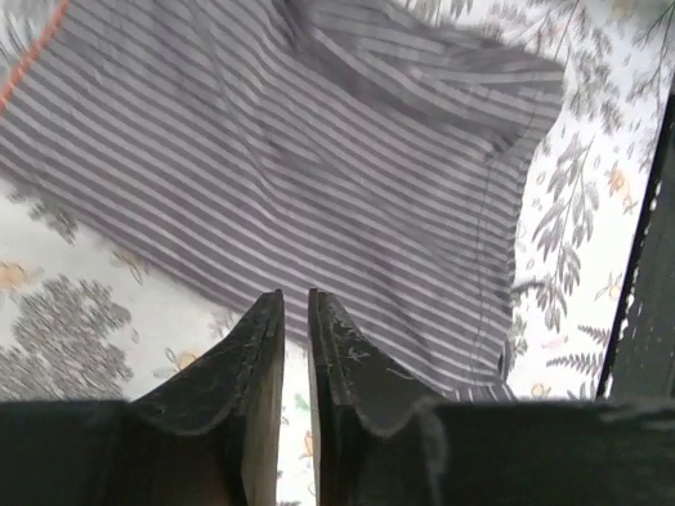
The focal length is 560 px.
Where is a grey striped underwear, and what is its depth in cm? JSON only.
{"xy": [289, 135], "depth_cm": 27.5}
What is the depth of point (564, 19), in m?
0.304
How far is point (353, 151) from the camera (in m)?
0.283
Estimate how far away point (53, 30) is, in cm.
25.1
